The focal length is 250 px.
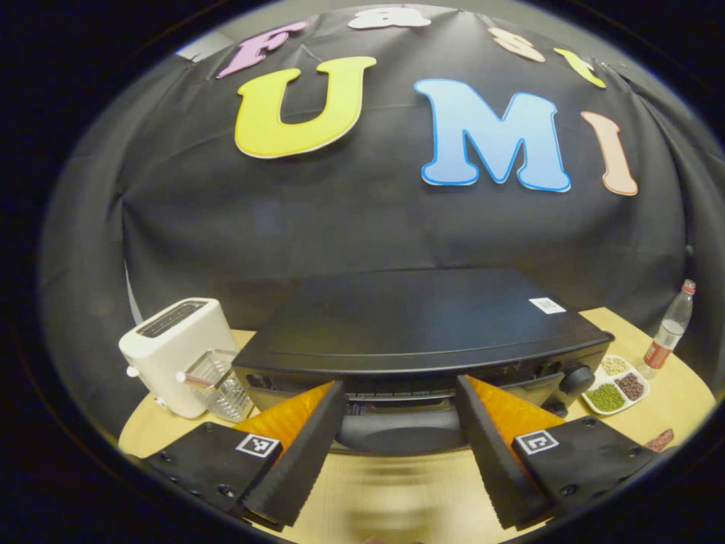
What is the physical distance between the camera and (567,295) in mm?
465

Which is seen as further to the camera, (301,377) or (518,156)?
(518,156)

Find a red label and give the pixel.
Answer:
[657,355]

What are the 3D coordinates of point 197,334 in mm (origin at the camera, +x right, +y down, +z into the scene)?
(-288, 115, 330)

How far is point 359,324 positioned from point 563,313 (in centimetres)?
21.2

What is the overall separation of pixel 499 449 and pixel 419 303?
0.661 ft

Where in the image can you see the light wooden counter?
[395, 499]

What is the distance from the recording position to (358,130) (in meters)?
0.410

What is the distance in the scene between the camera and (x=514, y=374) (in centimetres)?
13.8

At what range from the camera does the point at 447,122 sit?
15.06 inches

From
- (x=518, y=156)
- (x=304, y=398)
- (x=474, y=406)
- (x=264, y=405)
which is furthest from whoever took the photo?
(x=518, y=156)

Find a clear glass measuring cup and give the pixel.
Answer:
[217,381]

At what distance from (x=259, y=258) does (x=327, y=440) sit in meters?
0.491

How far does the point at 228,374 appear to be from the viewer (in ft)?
0.932

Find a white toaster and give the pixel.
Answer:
[172,351]

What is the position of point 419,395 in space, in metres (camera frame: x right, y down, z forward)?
(0.038, 0.100, 0.148)

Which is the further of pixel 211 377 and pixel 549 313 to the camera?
pixel 211 377

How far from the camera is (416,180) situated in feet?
1.413

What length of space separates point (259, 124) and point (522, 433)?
648mm

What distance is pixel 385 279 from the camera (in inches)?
13.47

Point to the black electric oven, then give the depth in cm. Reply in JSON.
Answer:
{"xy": [418, 325], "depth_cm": 20.6}

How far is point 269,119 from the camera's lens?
40.7 centimetres
